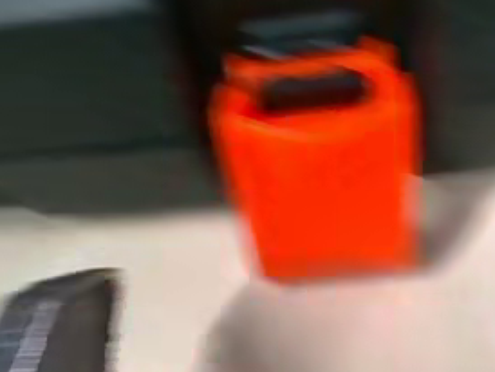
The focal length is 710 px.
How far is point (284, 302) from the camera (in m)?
0.131
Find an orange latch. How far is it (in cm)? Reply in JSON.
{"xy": [317, 130], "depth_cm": 10.2}
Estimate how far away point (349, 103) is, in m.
0.106
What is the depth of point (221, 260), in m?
0.136
